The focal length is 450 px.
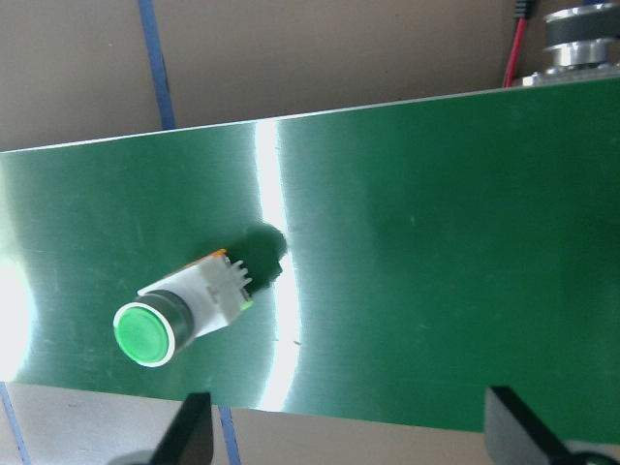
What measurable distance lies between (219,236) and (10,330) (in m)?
0.174

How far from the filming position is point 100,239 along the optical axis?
0.251 metres

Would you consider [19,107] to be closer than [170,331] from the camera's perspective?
No

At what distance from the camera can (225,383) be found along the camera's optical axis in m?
0.247

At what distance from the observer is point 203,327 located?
20.4 centimetres

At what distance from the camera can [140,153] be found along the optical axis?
228 millimetres

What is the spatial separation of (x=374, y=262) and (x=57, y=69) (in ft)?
0.847

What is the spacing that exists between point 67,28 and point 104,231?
0.149m

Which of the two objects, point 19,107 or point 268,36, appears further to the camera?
point 19,107

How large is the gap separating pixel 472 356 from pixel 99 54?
0.288 m

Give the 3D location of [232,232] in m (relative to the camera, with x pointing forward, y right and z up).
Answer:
(0.224, -0.041, 0.000)

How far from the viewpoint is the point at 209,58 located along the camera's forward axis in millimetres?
270

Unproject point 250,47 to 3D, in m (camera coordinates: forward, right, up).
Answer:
(0.261, -0.037, 0.107)

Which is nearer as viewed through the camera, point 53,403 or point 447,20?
point 447,20

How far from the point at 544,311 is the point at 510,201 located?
49 millimetres

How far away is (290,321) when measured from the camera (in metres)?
0.226

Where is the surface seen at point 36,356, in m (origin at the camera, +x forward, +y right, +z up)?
(0.289, -0.180, -0.081)

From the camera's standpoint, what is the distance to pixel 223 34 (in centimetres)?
26.4

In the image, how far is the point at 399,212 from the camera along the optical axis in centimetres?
19.6

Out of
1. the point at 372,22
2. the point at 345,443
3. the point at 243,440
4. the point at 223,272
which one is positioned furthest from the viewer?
the point at 243,440

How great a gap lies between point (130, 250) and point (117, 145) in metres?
0.057

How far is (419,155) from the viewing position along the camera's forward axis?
0.614 feet

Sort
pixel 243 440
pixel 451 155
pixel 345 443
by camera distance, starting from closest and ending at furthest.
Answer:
pixel 451 155 < pixel 345 443 < pixel 243 440
